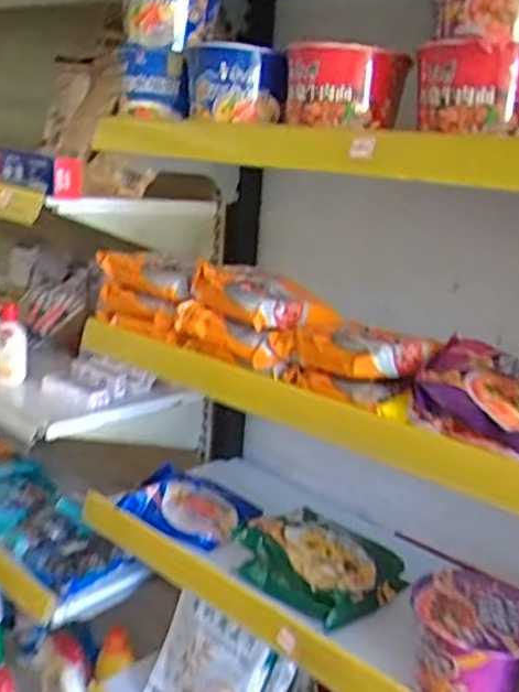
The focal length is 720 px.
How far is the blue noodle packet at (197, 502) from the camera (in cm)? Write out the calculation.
Edges: (116, 503), (260, 513)
Actual size ≈ 20.5 cm
Size in the image = √((260 - 116)² + (513 - 503)²) = 144 px
Distance = focal length · actual size / size in the image = 720 · 20.5 / 144 = 102.5 cm
